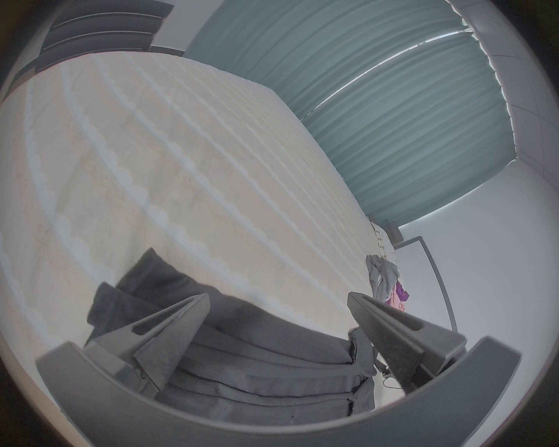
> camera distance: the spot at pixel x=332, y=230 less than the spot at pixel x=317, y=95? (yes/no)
yes
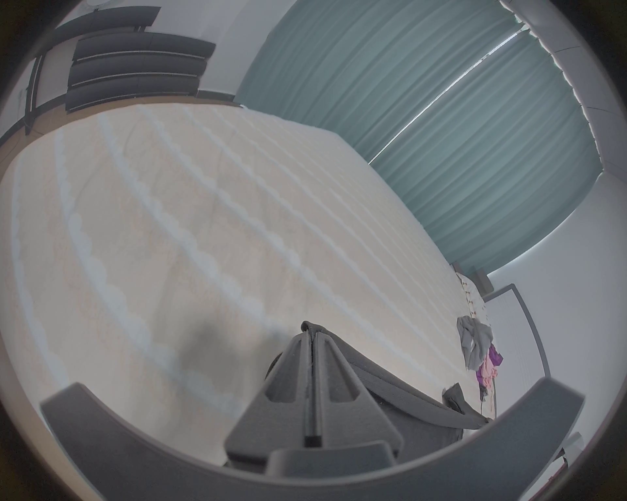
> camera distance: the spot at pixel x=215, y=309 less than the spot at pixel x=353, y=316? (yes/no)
yes
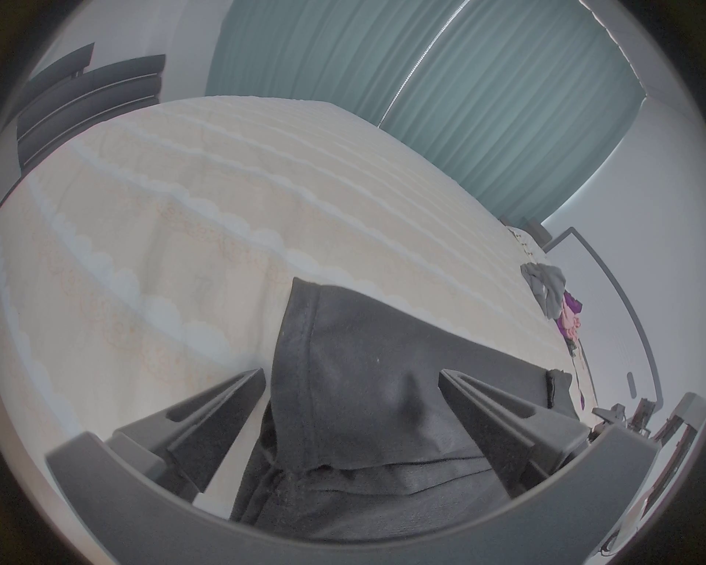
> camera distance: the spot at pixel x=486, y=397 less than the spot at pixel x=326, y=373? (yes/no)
yes
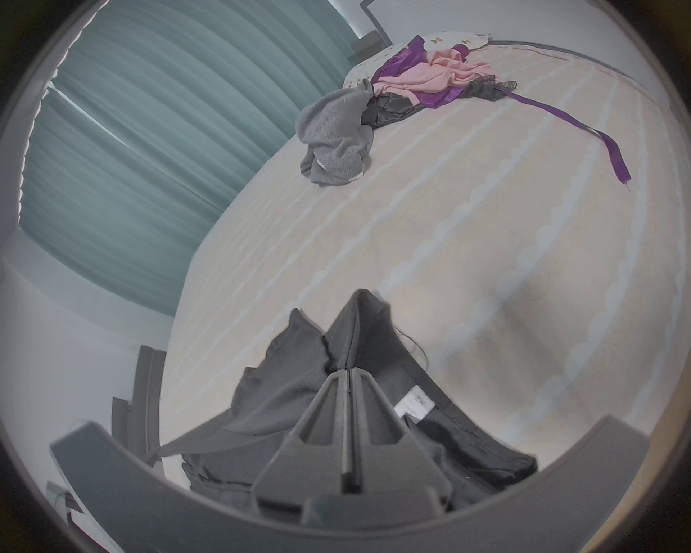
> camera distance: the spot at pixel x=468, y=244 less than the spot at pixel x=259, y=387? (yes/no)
yes
